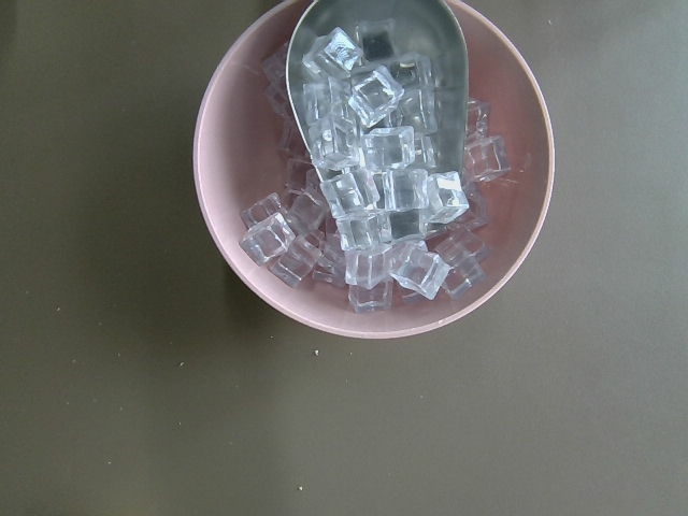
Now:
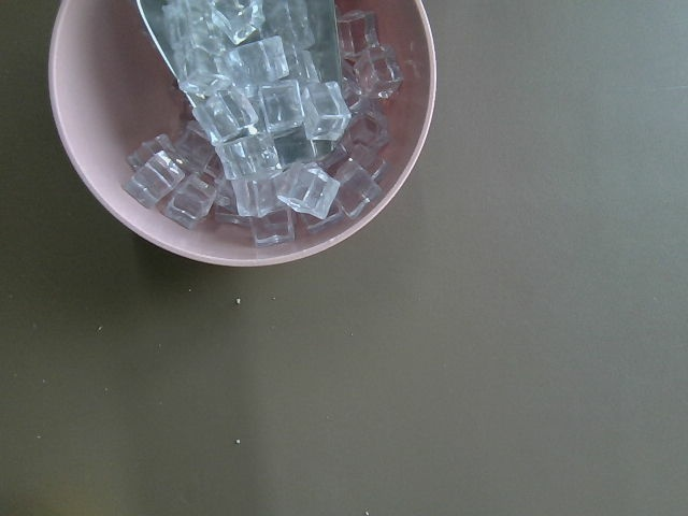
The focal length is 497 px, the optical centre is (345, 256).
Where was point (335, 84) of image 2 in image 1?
[456, 174]
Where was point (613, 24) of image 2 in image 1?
out of view
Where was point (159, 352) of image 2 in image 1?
[235, 392]
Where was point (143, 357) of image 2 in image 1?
[219, 396]
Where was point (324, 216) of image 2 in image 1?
[432, 297]
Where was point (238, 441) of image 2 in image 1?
[300, 488]
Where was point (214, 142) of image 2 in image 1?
[336, 214]
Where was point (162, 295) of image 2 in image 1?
[245, 338]
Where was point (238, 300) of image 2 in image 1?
[316, 352]
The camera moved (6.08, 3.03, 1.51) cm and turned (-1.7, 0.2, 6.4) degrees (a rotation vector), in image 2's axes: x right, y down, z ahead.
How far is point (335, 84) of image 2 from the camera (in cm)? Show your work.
Same point in image 1: (456, 174)
Lens distortion: small
Corrected for the turn = (456, 174) rotated by (1.7, -0.2, -6.4) degrees = (444, 147)
Shift in x = 444 − 335 = 109 px
Pixels from centre = 444 − 345 = 99 px
Depth = (focal length × move right − pixels from centre × move ahead) ÷ shift = (497 × 6.08 − 99 × 1.51) ÷ 109 = (3021.76 − 149.49) ÷ 109 = 2872.27 ÷ 109 = 26.4 cm
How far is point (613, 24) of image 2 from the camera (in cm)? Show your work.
Same point in image 1: out of view, so can't triangulate
Depth ≈ 36.3 cm
